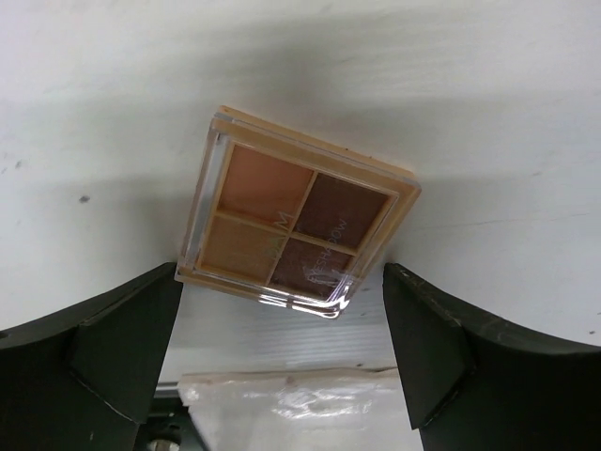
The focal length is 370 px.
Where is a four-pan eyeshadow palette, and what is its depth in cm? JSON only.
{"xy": [299, 225], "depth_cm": 12.5}
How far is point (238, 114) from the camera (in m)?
0.109
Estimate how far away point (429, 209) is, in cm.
13.0
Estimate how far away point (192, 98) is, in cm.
10.7
